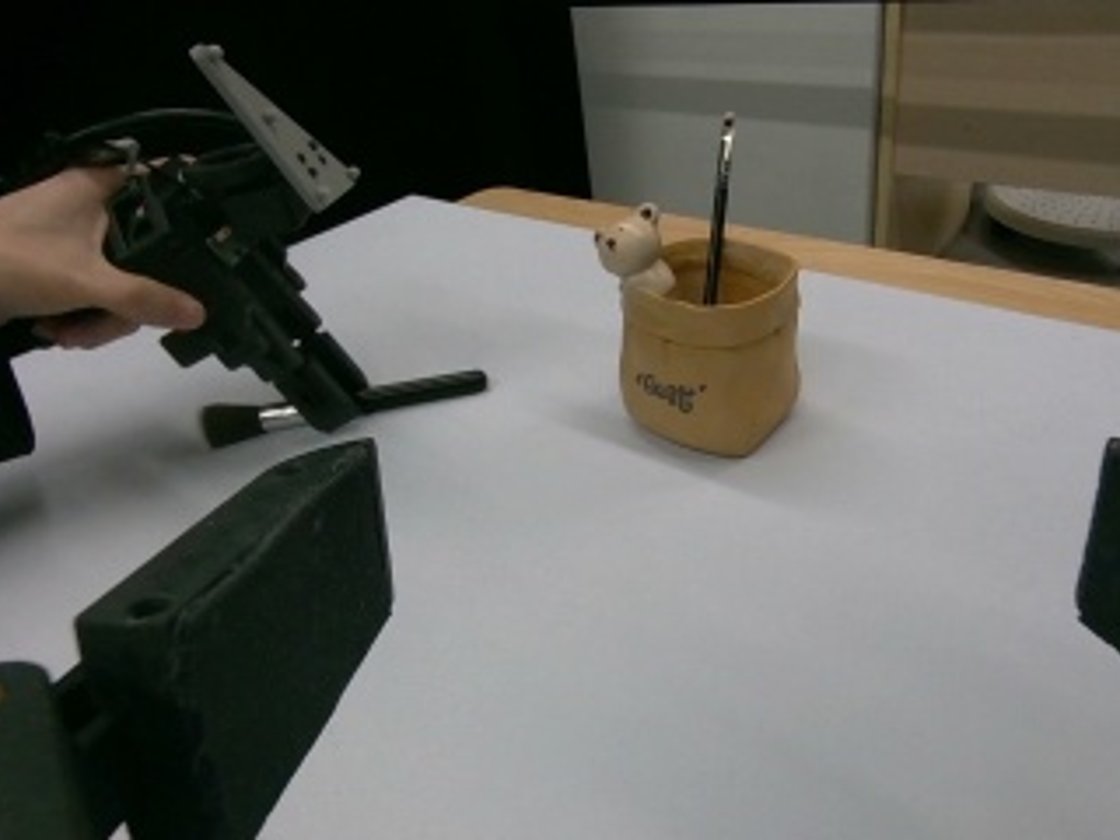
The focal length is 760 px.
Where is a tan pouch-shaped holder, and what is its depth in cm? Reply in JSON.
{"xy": [708, 358], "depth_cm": 31.4}
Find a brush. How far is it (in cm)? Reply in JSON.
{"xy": [236, 425], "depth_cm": 39.7}
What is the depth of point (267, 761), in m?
0.066
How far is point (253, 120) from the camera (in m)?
0.330
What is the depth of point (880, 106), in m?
1.444
